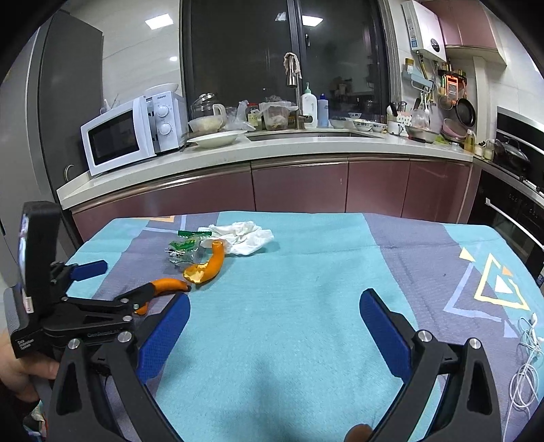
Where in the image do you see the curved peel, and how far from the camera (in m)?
(169, 284), 0.226 m

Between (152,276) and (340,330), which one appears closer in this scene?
(340,330)

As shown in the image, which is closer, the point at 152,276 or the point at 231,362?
the point at 231,362

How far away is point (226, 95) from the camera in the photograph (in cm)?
99.0

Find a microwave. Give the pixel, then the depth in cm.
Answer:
(132, 134), 57.2 cm

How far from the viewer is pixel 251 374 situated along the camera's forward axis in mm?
149

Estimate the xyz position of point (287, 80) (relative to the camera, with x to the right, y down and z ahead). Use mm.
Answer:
(59, -675, 725)

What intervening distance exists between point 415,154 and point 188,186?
0.91m

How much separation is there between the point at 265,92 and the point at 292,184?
0.79 metres

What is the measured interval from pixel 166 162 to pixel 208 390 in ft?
1.98

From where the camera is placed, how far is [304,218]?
0.35 metres

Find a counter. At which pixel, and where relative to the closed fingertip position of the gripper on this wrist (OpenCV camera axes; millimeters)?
[272,150], offset (-5, -293, 460)

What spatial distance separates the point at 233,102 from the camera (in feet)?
3.36

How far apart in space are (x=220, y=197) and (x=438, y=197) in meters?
1.13

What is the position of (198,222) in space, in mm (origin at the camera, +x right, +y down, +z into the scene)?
(-138, -25, 367)

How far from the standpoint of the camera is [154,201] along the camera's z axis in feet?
1.90

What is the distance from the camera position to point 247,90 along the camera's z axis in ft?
3.29

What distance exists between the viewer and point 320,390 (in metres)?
0.13

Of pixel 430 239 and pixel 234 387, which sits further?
pixel 430 239

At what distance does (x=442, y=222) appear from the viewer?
1.01m
